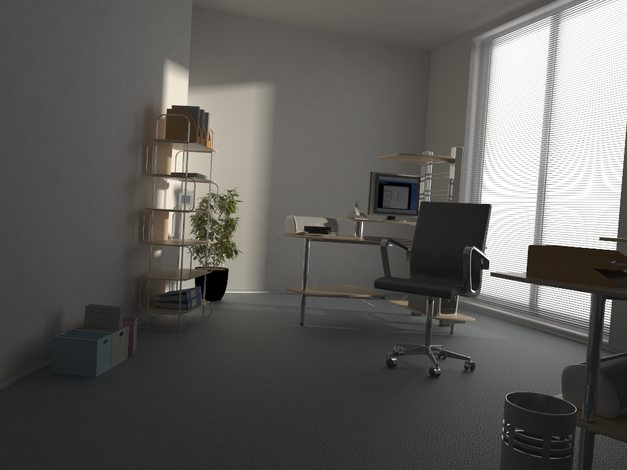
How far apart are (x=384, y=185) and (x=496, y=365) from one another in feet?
6.07

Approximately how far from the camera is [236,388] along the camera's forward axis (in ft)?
9.07

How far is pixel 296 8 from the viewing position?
5527mm

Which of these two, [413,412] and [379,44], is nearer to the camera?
[413,412]

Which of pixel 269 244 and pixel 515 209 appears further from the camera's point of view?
pixel 269 244

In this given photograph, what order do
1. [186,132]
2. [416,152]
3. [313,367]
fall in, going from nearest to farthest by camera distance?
[313,367], [186,132], [416,152]

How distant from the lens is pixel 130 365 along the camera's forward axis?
3049mm

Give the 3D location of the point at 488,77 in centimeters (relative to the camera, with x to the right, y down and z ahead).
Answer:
(184, -166, 573)

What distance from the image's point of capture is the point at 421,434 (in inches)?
91.6

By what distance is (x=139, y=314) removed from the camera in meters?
4.14

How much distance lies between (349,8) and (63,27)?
3.25 metres

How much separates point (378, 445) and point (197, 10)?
493 cm

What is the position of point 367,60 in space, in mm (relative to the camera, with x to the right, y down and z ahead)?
(636, -2045, 6373)

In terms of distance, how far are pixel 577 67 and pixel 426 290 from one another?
2.86 meters

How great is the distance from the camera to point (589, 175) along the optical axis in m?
4.48

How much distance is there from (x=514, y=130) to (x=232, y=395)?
4176 mm

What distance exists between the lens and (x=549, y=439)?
160 centimetres

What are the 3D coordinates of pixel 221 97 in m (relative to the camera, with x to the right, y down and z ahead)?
(-0.98, -1.47, 5.79)

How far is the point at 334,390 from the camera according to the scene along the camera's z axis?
2.84 metres

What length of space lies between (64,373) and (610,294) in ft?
8.39

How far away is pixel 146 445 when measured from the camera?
206 centimetres

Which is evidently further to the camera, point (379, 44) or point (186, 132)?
point (379, 44)

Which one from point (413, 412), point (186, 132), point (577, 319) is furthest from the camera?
point (577, 319)
